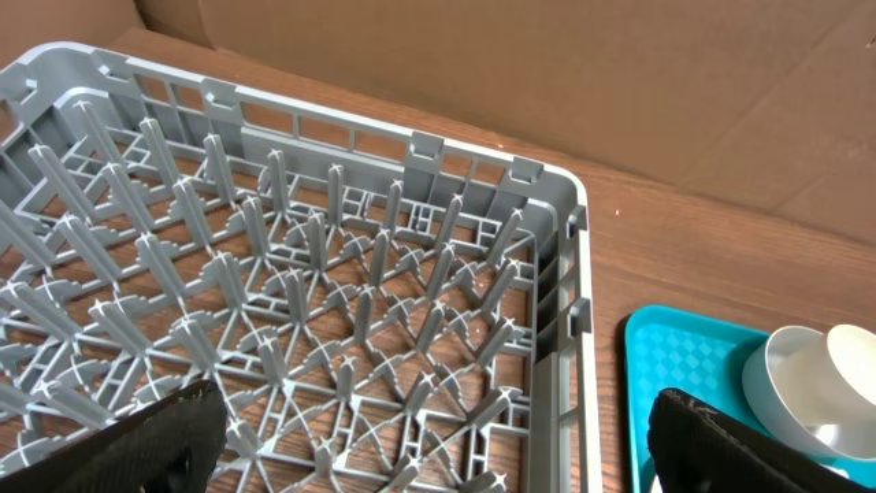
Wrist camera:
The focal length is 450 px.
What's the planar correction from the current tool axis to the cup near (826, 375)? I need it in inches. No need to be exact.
right 13 inches, down 7 inches

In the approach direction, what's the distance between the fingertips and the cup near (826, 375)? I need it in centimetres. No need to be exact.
about 21 centimetres

